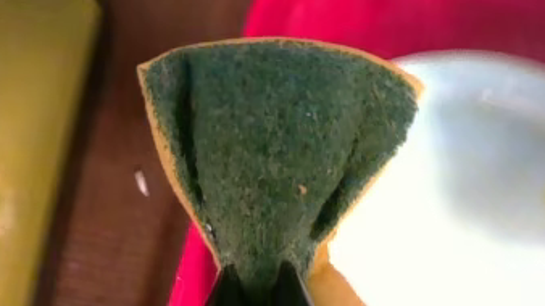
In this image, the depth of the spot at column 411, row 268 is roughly 21 cm.
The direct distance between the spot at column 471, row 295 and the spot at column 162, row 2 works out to 18 cm.
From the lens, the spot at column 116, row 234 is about 22 cm away.
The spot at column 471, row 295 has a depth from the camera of 21 cm.
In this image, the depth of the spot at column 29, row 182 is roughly 22 cm.
